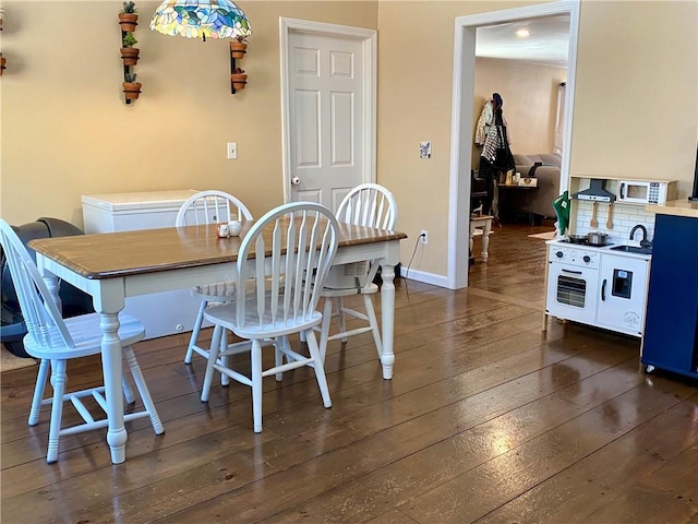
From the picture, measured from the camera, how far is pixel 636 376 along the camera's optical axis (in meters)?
3.19

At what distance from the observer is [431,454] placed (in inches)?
94.2

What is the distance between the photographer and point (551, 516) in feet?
6.59

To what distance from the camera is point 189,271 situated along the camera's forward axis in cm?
236

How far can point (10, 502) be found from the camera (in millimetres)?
2078

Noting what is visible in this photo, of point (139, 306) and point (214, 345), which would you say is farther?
point (139, 306)

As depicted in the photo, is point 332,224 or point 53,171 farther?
point 53,171

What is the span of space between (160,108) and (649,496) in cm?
355

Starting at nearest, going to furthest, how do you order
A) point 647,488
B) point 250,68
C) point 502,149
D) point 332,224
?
point 647,488
point 332,224
point 250,68
point 502,149

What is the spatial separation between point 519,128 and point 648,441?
25.9ft

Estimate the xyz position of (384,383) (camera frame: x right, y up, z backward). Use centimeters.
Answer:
(18, -61, -307)

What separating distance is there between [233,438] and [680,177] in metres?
2.84

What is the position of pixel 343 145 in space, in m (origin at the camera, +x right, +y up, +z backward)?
(-0.05, 0.98, -5.21)

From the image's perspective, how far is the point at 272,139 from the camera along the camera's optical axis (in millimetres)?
4703

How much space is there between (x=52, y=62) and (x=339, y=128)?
2.25m

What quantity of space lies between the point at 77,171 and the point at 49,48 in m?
0.73

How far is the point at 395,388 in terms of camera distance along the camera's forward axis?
119 inches

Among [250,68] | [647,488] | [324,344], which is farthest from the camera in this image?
[250,68]

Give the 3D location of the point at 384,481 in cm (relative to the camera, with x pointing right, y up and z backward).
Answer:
(13, -79, -221)

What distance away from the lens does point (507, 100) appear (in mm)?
9453

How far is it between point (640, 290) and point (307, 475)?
7.19 feet

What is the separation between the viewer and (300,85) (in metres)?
4.84

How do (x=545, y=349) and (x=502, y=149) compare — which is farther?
(x=502, y=149)
